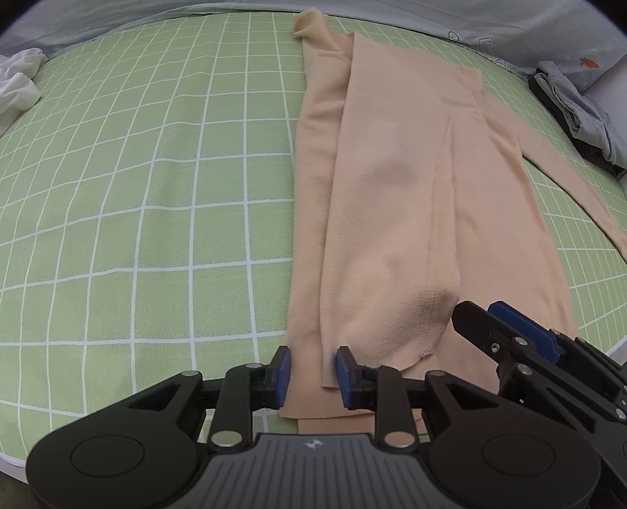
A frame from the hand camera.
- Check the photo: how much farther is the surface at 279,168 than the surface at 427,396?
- About 124 millimeters further away.
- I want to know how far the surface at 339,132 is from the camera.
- Its depth is about 212 millimeters.
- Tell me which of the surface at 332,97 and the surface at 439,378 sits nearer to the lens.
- It's the surface at 439,378.
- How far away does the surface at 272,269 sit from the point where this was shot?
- The depth is 185 millimeters.
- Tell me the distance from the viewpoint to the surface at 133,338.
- Depth: 153 millimeters.
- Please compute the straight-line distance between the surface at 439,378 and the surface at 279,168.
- Roughly 186 millimeters.
